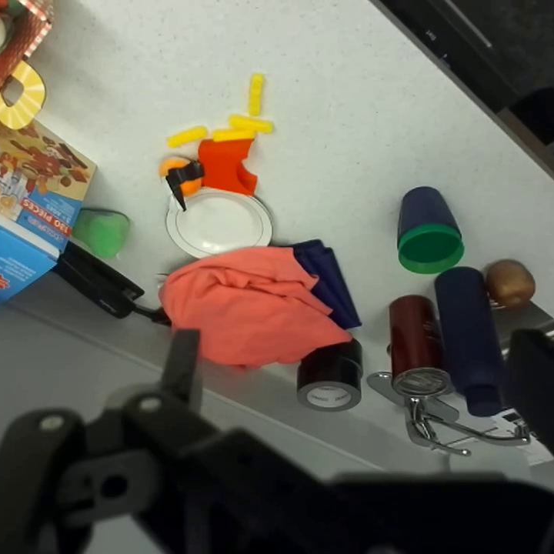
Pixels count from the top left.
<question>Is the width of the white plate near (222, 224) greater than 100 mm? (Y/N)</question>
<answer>Y</answer>
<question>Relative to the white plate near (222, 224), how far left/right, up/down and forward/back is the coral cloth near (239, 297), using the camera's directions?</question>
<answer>right: 24 mm / down: 107 mm / forward: 70 mm</answer>
